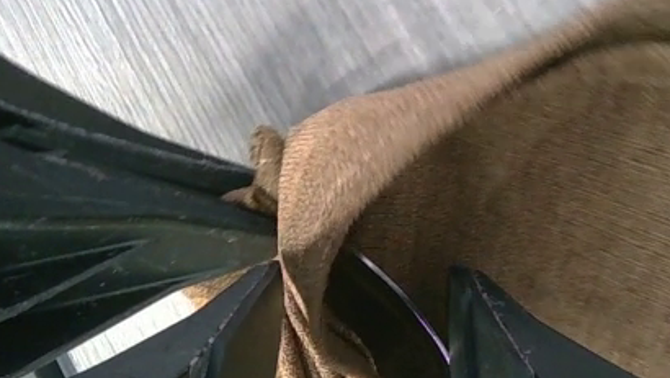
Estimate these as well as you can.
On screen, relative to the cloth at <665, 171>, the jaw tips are lower.
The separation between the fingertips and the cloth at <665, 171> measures 0.07 m.
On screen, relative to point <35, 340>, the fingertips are higher.
